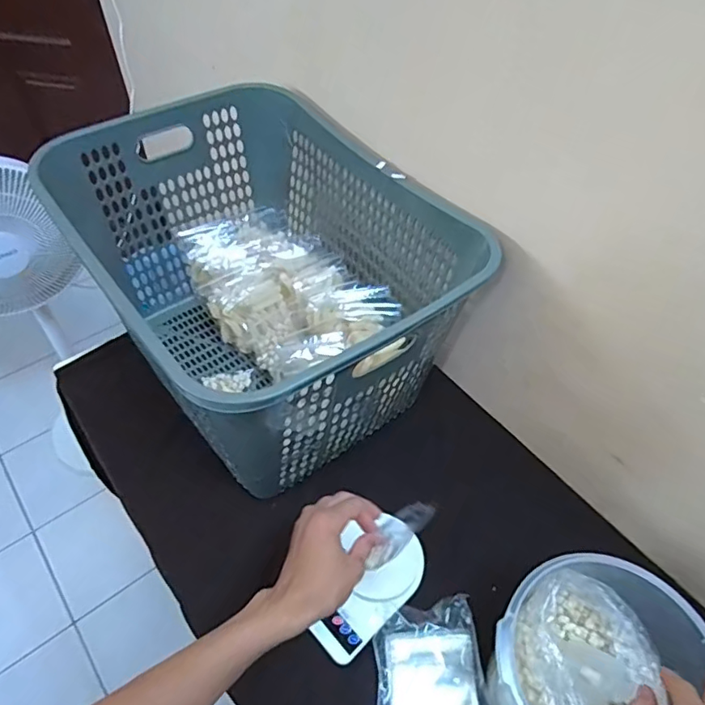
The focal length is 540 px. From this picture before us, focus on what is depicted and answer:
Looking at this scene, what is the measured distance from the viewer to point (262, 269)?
95.4cm

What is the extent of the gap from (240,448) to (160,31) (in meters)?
1.256

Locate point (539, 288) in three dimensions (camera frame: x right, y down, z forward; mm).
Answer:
(246, -84, 714)

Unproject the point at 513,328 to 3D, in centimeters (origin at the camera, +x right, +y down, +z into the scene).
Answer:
(23.0, -3.5, 77.4)

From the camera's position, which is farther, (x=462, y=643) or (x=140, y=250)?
(x=140, y=250)

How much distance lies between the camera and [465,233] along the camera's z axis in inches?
27.60

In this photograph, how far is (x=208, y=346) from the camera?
3.249 ft

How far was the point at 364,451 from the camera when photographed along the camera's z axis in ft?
2.788

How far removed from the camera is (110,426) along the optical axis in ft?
2.944

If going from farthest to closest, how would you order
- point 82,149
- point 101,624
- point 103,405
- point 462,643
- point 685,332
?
point 101,624 > point 103,405 > point 82,149 > point 462,643 > point 685,332

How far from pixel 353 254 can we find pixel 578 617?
0.637 metres

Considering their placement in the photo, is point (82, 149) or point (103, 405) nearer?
point (82, 149)

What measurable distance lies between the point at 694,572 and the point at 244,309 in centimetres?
72.9

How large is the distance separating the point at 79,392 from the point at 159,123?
0.471 m

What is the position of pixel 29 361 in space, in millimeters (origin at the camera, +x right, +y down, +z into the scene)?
(-1144, 32, 1903)

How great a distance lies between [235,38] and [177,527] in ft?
4.365

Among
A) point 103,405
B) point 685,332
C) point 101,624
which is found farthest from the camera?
point 101,624

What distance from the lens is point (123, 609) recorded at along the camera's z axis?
1446 millimetres

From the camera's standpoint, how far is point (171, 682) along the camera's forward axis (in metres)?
0.430

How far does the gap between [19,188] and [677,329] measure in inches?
44.74

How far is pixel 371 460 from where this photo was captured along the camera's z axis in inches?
33.07

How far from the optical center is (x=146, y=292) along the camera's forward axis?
3.265 feet

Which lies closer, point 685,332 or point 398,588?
point 685,332
